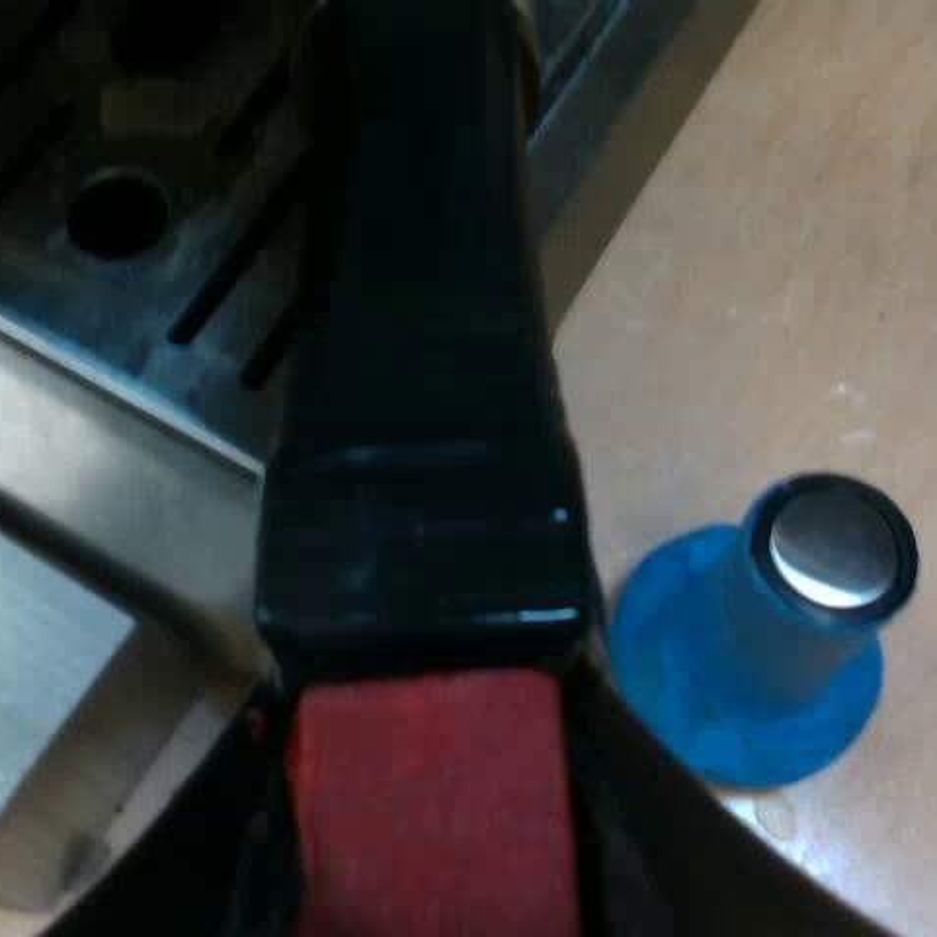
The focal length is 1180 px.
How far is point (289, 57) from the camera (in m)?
0.229
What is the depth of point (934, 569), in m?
0.241
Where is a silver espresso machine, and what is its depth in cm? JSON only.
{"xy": [110, 293], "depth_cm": 21.1}
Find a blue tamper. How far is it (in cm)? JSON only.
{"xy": [774, 623], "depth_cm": 17.8}
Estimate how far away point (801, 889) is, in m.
0.077
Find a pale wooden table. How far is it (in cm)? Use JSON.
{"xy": [793, 235], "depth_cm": 27.3}
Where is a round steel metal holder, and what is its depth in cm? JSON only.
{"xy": [834, 545], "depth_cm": 17.3}
